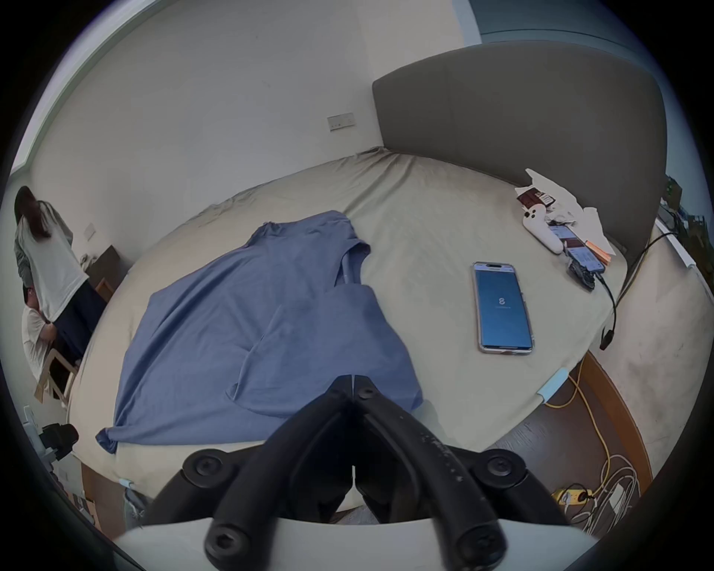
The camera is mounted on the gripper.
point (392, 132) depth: 104.7 centimetres
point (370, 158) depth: 103.9 centimetres
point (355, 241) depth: 38.3 centimetres
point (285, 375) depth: 22.3 centimetres
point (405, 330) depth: 25.6 centimetres
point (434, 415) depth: 17.7 centimetres
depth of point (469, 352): 21.7 centimetres
